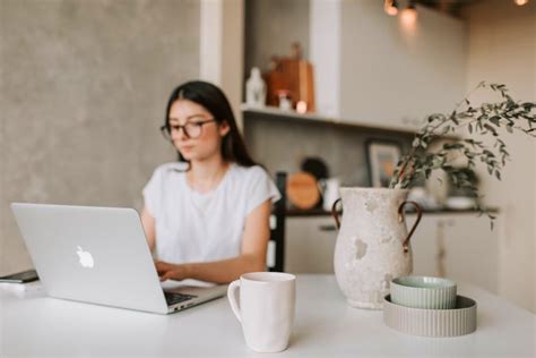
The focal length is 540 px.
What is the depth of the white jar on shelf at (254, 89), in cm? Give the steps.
Opposite edges: (256, 66), (256, 107)
Real size ≈ 22.1 cm
Apparent size = 107 - 66 = 41 px
Depth = focal length × real size / apparent size = 540 × 22.1 / 41 = 291.1 cm
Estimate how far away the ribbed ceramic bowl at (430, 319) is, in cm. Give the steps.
Opposite edges: (383, 316), (477, 316)
Real size ≈ 16.6 cm
Apparent size = 477 - 383 = 94 px
Depth = focal length × real size / apparent size = 540 × 16.6 / 94 = 95.4 cm
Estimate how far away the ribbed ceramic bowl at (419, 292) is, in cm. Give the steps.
Opposite edges: (389, 289), (456, 295)
Real size ≈ 12.5 cm
Apparent size = √((456 - 389)² + (295 - 289)²) = 67 px
Depth = focal length × real size / apparent size = 540 × 12.5 / 67 = 100.7 cm
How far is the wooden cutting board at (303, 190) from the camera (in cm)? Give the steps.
Opposite edges: (302, 171), (302, 210)
Real size ≈ 22.7 cm
Apparent size = 210 - 171 = 39 px
Depth = focal length × real size / apparent size = 540 × 22.7 / 39 = 314.3 cm
